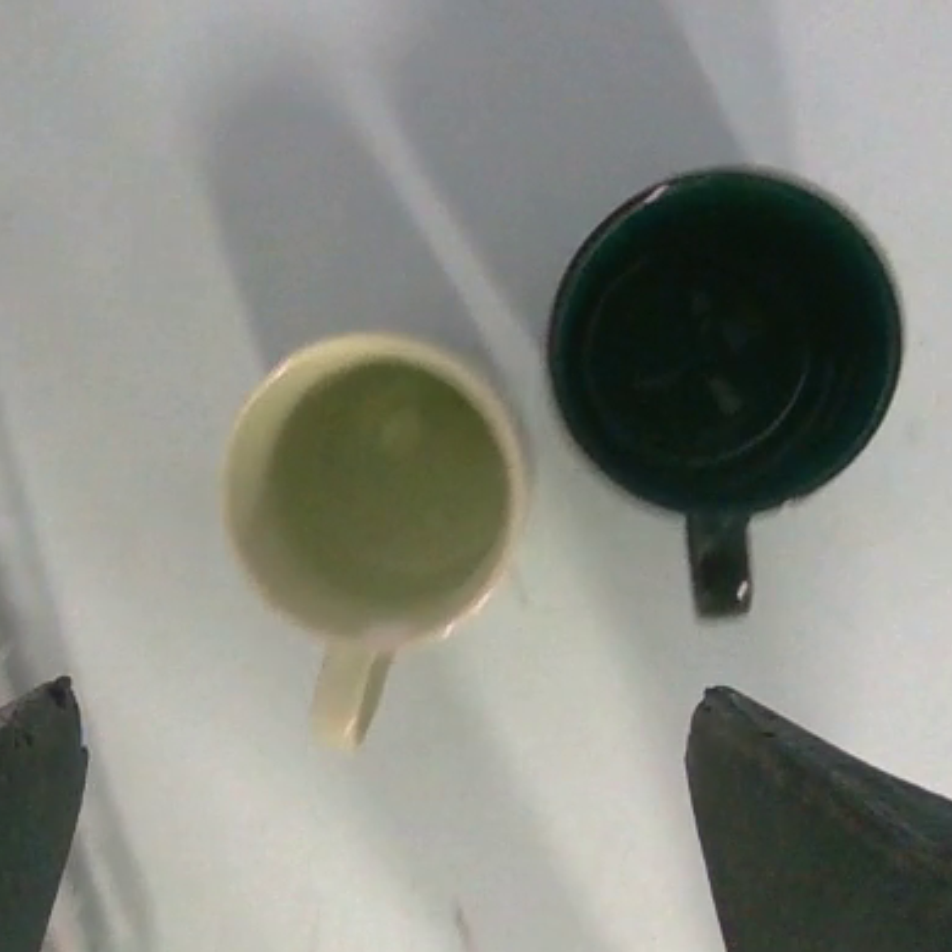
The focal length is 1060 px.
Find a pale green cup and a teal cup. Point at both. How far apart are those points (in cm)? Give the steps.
Pale green cup: pixel (379, 489), depth: about 37.6 cm
Teal cup: pixel (726, 340), depth: about 34.3 cm
Offset across the image: about 12.2 cm
Depth offset = 37.6 - 34.3 = 3.3 cm
Distance = sqrt(offset across the image^2 + depth offset^2) = sqrt(12.2^2 + 3.3^2) = 12.6 cm
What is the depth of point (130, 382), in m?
0.388
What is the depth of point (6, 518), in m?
0.409
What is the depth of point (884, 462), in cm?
34.8
